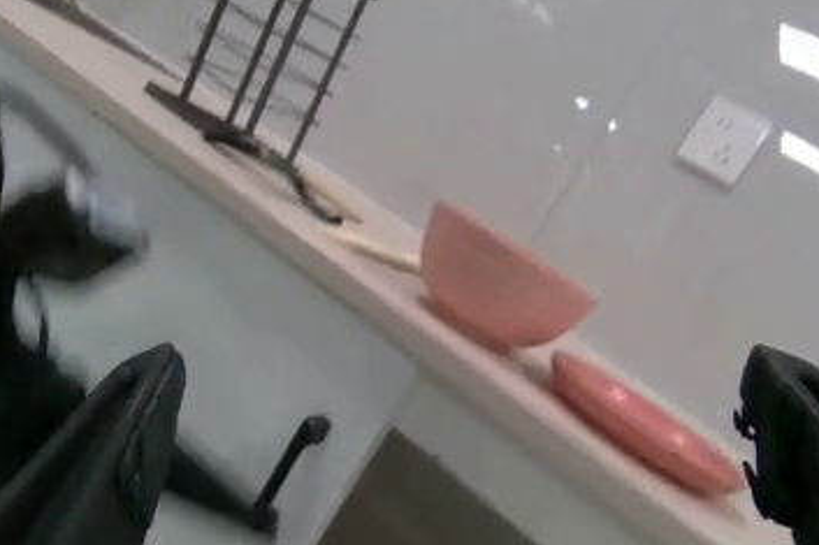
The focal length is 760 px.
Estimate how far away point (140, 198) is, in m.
0.632
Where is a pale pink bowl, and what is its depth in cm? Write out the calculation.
Position in the image: (576, 386)
Edge pixels: (553, 368), (734, 489)
Apparent span = √((734 − 553)² + (489 − 368)²) = 218 px
Real span ≈ 14.2 cm
Distance from the camera = focal length × real span / apparent span = 760 × 14.2 / 218 = 49.5 cm
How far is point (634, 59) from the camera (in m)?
1.020
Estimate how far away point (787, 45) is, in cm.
92.8
